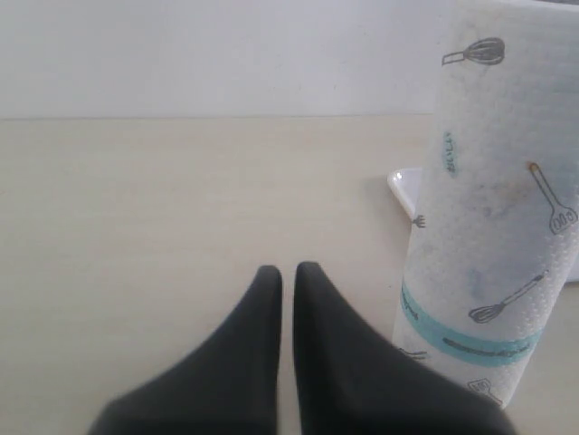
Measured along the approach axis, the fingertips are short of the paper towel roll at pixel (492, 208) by 8.2 centimeters.
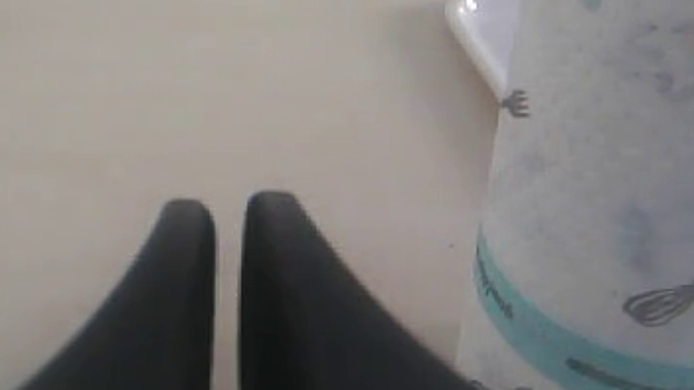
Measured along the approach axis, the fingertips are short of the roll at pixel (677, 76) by 8.2 centimeters.
